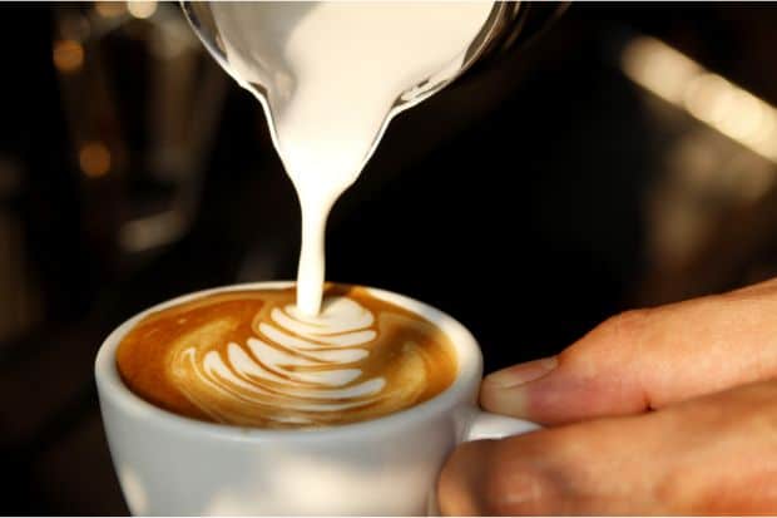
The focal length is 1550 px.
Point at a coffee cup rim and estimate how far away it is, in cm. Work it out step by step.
Position in the image: (338, 432)
Edges: (98, 383), (481, 371)
Size in pixels = √((481 - 98)² + (383 - 371)²) = 383 px
Actual size ≈ 9.7 cm
Depth = focal length × actual size / size in pixels = 1550 × 9.7 / 383 = 39.3 cm
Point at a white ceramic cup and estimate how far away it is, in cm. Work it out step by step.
Position in the image: (295, 455)
Edges: (110, 452), (535, 425)
Size in pixels = √((535 - 110)² + (452 - 425)²) = 426 px
Actual size ≈ 10.4 cm
Depth = focal length × actual size / size in pixels = 1550 × 10.4 / 426 = 37.8 cm
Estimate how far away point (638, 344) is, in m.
0.42
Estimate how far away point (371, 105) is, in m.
0.43
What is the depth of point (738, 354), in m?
0.42
